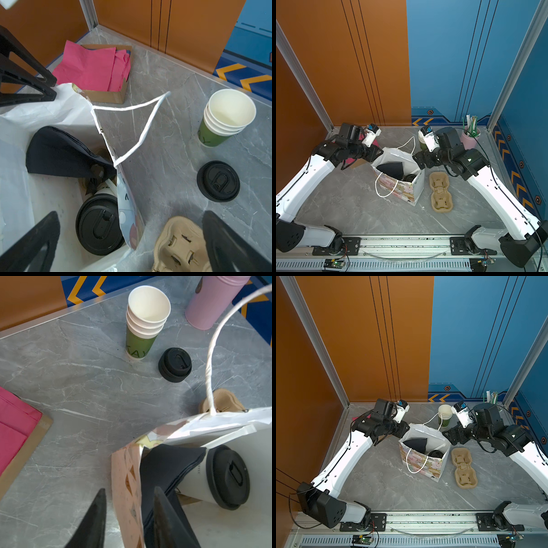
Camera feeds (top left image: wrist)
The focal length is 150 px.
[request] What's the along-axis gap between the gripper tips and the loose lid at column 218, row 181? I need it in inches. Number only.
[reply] 8.2
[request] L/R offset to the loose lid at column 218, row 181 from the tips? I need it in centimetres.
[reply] right by 20.2
